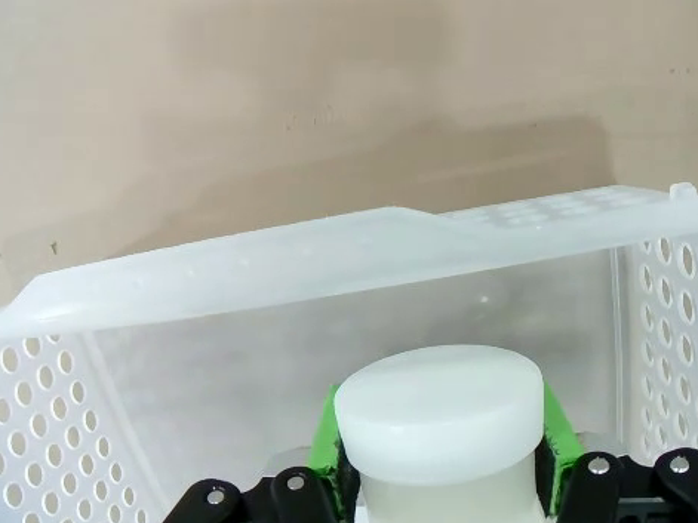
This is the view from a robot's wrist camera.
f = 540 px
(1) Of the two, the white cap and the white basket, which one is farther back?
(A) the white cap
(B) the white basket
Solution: (B)
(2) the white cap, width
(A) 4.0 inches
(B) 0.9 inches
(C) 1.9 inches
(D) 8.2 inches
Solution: (C)
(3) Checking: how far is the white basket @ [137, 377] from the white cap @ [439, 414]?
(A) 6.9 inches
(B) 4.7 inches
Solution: (B)
